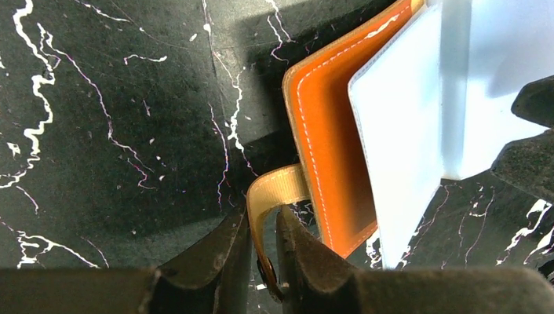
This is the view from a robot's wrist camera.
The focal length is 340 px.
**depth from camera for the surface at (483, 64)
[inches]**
5.5 in from the camera.

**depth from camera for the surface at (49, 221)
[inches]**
4.9 in from the camera.

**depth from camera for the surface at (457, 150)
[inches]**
6.4 in from the camera.

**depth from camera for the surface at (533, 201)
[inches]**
9.6 in from the camera.

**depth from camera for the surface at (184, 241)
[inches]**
6.0 in from the camera.

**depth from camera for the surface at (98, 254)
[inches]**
5.5 in from the camera.

